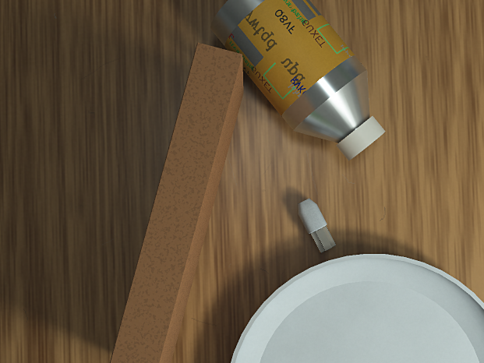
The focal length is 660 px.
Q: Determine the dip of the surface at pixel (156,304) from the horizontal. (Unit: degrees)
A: 0°.
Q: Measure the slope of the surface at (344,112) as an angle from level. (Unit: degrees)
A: 36°.
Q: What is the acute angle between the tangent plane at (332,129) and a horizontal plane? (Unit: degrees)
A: 54°.
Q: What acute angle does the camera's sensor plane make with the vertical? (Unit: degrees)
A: 87°.
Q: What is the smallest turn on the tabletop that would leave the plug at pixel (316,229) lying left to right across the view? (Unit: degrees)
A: 63°.
